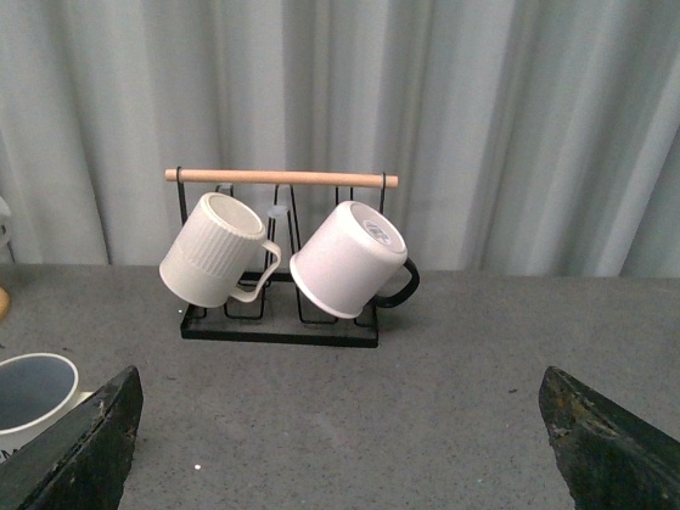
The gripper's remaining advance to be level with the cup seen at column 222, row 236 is 34.3 cm.
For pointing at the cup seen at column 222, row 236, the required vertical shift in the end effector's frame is down.
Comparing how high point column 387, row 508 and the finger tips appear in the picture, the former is lower.
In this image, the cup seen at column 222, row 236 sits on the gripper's left.
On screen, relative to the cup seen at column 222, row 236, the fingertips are lower.
